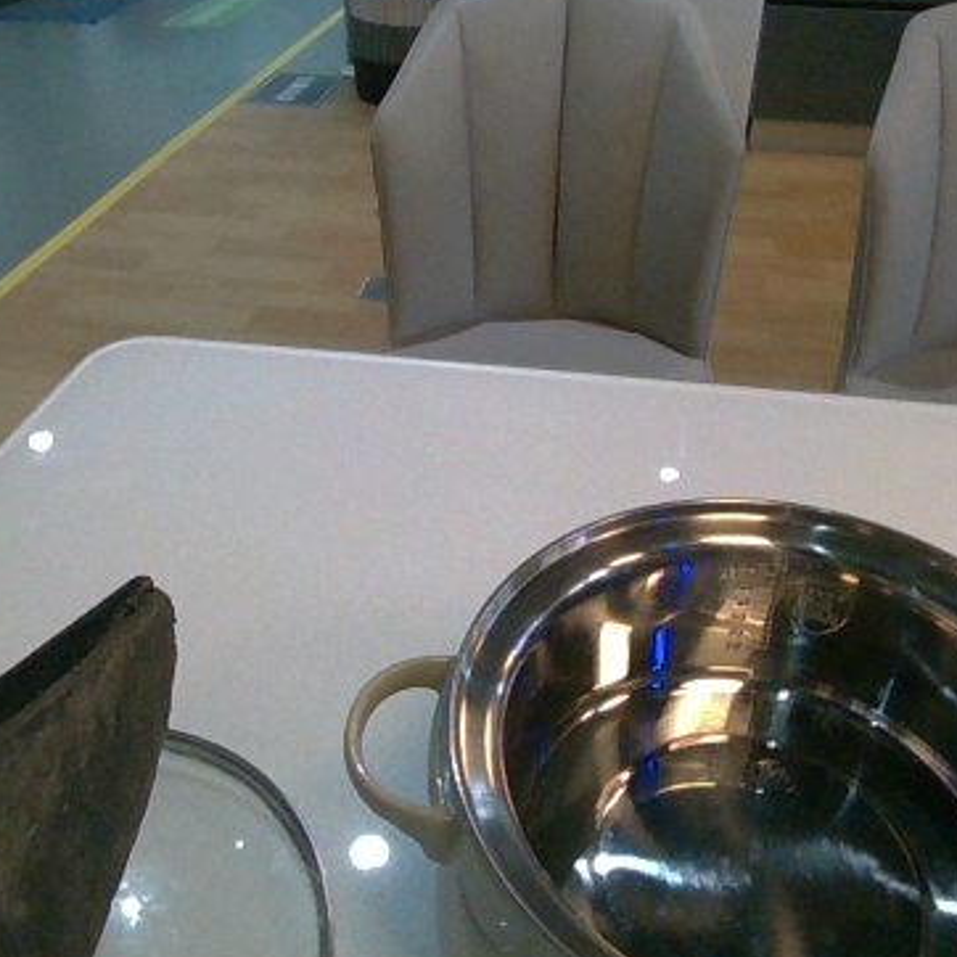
- Wrist-cam up/down from the gripper axis toward the lid located at 218,926: down
- the lid located at 218,926 horizontal side vs hand: left
- depth to the lid located at 218,926 (centimeters): 44.5
